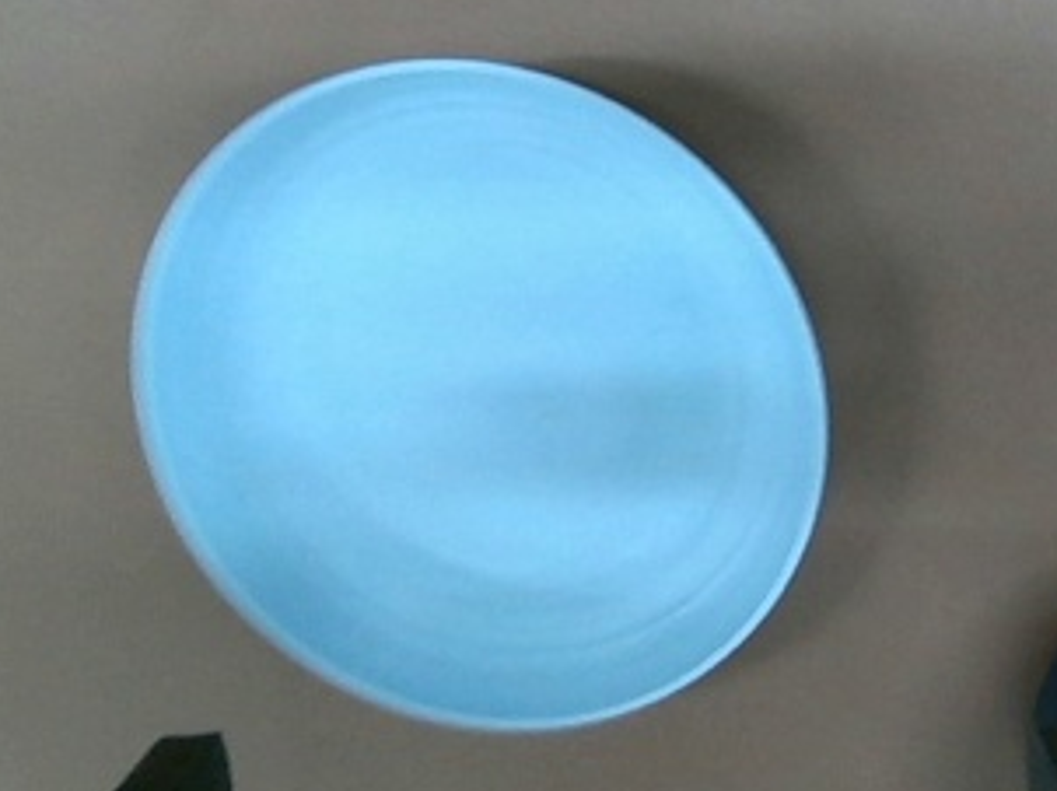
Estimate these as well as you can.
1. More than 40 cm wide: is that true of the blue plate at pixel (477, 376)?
no
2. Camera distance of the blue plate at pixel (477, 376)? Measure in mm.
407 mm
